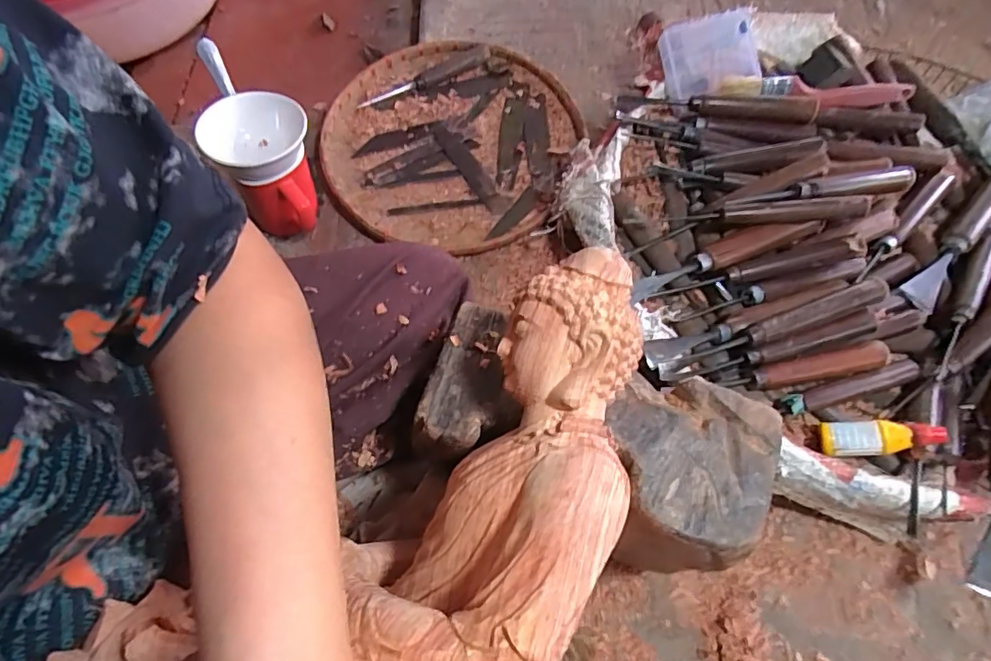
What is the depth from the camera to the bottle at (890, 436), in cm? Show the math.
Opposite edges: (817, 441), (947, 435)
Real span parallel to the image plane ≈ 9.7 cm
Span in the image = √((947 − 817)² + (441 − 435)²) = 130 px
Focal length ≈ 530 px
Distance from the camera = focal length × real span ÷ span in the image = 530 × 9.7 ÷ 130 = 39.5 cm
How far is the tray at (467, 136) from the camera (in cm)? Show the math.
Opposite edges: (318, 135), (586, 135)
Real span parallel to the image plane ≈ 31.8 cm
Span in the image = 586 − 318 = 268 px
Distance from the camera = focal length × real span ÷ span in the image = 530 × 31.8 ÷ 268 = 62.9 cm
